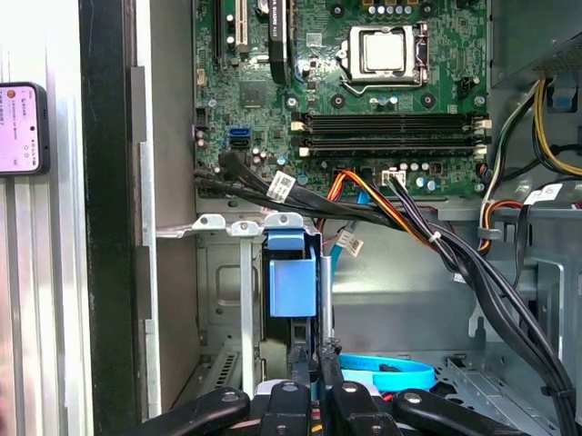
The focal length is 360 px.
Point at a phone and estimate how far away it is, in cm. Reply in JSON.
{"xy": [23, 127], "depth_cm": 30.6}
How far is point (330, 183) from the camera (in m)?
0.301
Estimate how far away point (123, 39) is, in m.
0.145
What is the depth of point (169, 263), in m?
0.245
